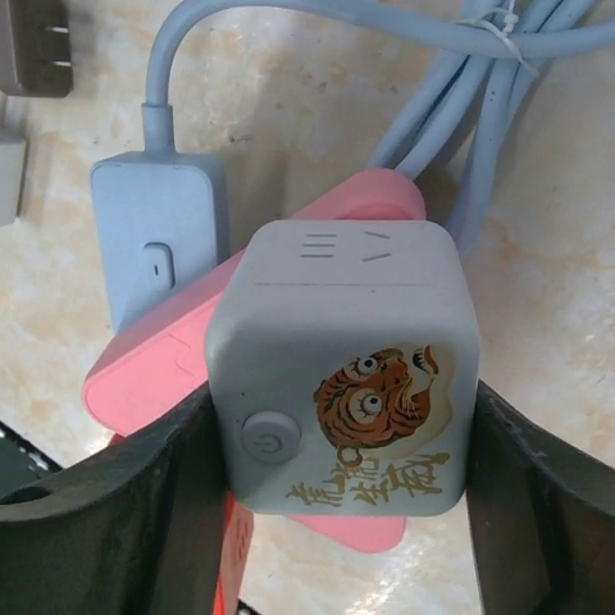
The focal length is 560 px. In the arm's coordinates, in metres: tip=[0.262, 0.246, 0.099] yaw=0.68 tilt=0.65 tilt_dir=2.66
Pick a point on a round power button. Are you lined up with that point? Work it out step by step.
Round power button: pixel (263, 436)
Spot straight below the gripper: (352, 387)
Gap right in the image ≈ -0.004 m
Gap up in the image ≈ 0.007 m (measured parallel to the ground, though from here the point appears below the landing spot)
Image right, in the arm's axes = (cos(yaw), sin(yaw)) = (cos(0.68), sin(0.68)) = (0.778, 0.629)
Image up, in the arm's axes = (-sin(yaw), cos(yaw)) = (-0.629, 0.778)
Move = gap right × image right + gap up × image up = -0.004 × (0.778, 0.629) + 0.007 × (-0.629, 0.778) = (-0.008, 0.003) m
New position = tip + move = (0.262, 0.246) + (-0.008, 0.003) = (0.254, 0.249) m
Distance to move = √((-0.008)² + 0.003²) = 0.009 m
Lined up (within 0.02 m)? 0.009 < 0.02, so yes
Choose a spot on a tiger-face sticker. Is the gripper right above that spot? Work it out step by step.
Tiger-face sticker: pixel (381, 391)
Spot straight below the gripper: (352, 387)
Gap right in the image ≈ 0.017 m
Gap up in the image ≈ 0.017 m
Image right, in the arm's axes = (cos(yaw), sin(yaw)) = (cos(0.68), sin(0.68)) = (0.778, 0.629)
Image up, in the arm's axes = (-sin(yaw), cos(yaw)) = (-0.629, 0.778)
Move = gap right × image right + gap up × image up = 0.017 × (0.778, 0.629) + 0.017 × (-0.629, 0.778) = (0.003, 0.024) m
New position = tip + move = (0.262, 0.246) + (0.003, 0.024) = (0.265, 0.270) m
Distance to move = √(0.003² + 0.024²) = 0.024 m
Lined up (within 0.02 m)? 0.024 ≥ 0.02, so no
